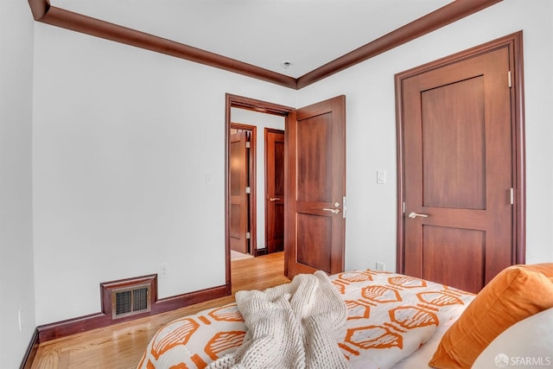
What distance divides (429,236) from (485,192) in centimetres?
52

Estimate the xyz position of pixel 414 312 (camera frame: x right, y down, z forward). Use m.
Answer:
(0.57, 0.53, 1.16)

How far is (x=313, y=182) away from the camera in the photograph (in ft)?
10.3

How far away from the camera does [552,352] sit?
597 millimetres

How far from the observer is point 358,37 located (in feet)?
8.11

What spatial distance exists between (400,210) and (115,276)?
2.47m

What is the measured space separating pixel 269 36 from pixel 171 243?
2.06 metres

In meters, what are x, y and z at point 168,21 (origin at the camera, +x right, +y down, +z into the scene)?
(-0.86, -1.29, 2.22)

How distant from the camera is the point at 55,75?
2111 mm

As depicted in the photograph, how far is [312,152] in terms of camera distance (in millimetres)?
3166

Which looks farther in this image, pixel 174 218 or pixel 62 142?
pixel 174 218

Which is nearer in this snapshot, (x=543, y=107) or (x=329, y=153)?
(x=543, y=107)

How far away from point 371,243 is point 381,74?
5.13 ft

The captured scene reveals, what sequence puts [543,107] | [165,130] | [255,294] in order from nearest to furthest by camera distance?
[255,294] → [543,107] → [165,130]

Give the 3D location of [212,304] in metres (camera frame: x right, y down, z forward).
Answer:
(-0.62, 1.17, 2.72)

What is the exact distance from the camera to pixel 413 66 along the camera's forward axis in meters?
2.32

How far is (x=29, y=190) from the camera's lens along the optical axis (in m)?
1.94

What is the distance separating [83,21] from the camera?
2129 millimetres

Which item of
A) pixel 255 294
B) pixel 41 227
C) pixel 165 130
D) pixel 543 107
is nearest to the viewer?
pixel 255 294

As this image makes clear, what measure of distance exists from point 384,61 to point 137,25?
2.13 meters

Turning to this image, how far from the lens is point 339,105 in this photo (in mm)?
2820

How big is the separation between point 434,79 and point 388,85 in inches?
16.0

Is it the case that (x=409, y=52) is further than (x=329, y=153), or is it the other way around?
(x=329, y=153)
